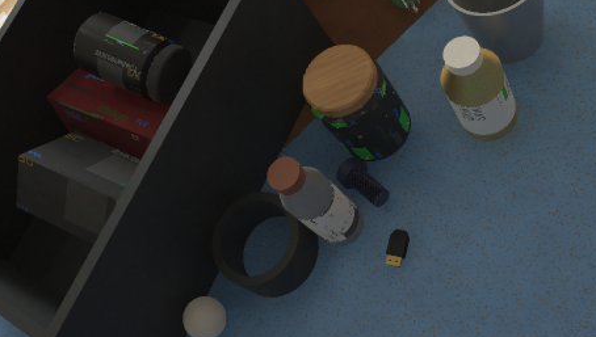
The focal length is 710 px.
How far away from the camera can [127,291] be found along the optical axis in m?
0.634

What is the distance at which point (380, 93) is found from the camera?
0.628 m

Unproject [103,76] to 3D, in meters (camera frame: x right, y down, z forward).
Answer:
(-0.208, -0.098, 0.746)

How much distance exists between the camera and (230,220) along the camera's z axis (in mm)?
705

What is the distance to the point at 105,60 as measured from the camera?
0.727 meters

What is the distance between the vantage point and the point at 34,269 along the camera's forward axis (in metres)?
0.845

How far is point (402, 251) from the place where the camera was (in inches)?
25.80

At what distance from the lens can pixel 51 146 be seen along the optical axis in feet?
2.448

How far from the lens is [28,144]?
33.11 inches

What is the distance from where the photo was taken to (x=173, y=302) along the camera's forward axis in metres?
0.692
